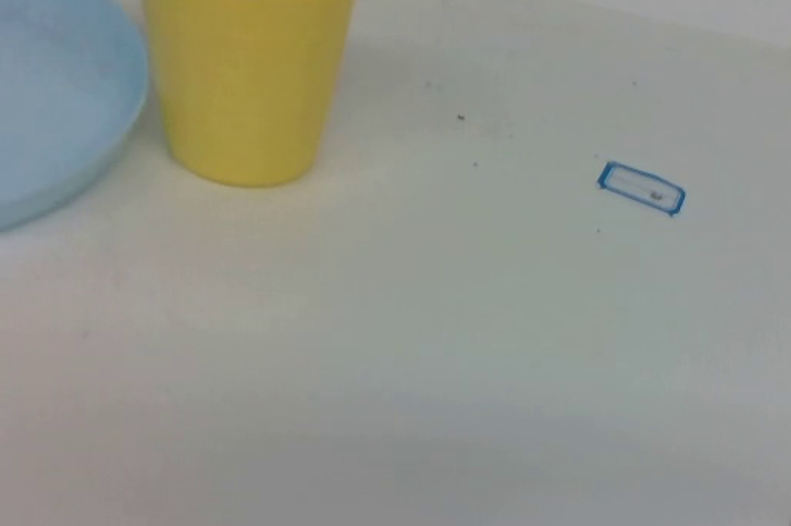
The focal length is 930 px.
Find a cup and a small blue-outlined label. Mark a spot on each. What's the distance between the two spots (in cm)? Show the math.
Cup: at (248, 66), depth ≈ 29.7 cm
Small blue-outlined label: at (642, 191), depth ≈ 38.8 cm
Gap across the image ≈ 14.4 cm
Depth gap = 38.8 - 29.7 = 9.1 cm
Distance = √(gap across the image² + depth gap²) = √(14.4² + 9.1²) = 17.0 cm
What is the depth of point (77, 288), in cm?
28.4
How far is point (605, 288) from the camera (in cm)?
33.9
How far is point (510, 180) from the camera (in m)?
0.372
